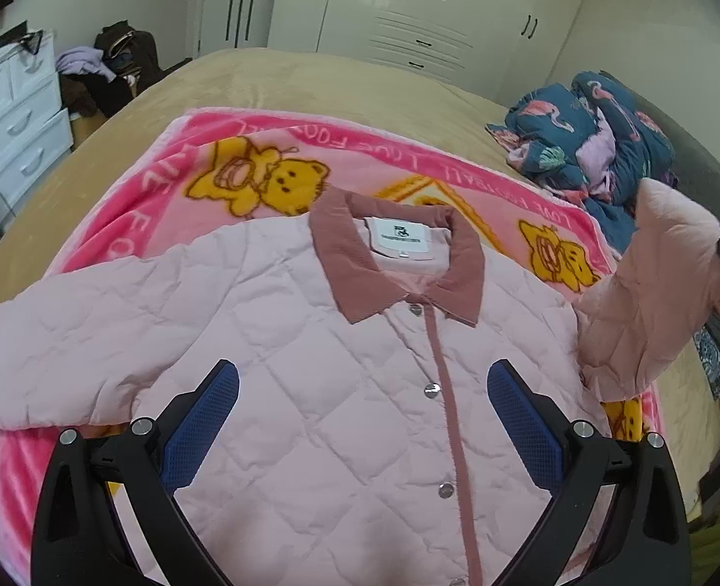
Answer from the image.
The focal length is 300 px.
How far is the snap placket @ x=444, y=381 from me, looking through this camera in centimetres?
29.2 cm
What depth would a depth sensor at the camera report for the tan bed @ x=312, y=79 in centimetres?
83.7 cm
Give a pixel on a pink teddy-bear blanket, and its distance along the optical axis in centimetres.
x=174, y=173, 37.1 cm
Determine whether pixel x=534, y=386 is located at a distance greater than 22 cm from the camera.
yes
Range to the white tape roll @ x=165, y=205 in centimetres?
not in frame
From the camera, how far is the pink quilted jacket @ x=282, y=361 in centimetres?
26.1 cm
